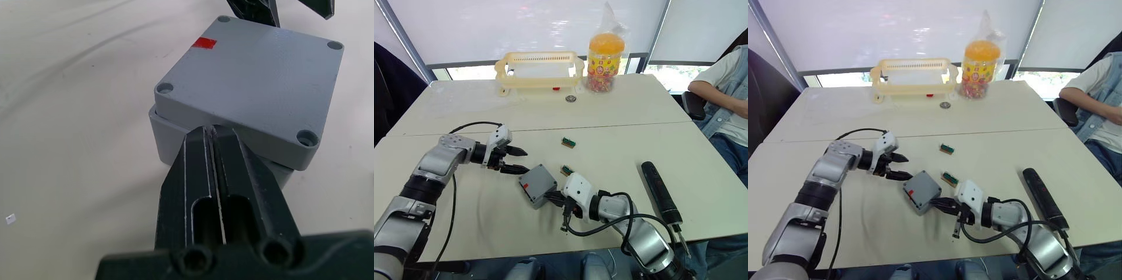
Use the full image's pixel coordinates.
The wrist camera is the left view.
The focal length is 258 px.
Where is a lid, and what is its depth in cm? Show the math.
Position in the image: (255, 83)
Opposite edges: (172, 69), (328, 108)
Size in pixels = √((328 - 172)² + (108 - 69)²) = 161 px
True size ≈ 6.8 cm
Depth = focal length × true size / size in pixels = 258 × 6.8 / 161 = 10.9 cm
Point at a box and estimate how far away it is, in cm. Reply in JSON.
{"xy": [175, 133], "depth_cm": 11.8}
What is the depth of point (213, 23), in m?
0.14
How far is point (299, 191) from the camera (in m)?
0.14
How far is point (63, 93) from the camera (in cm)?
18.3
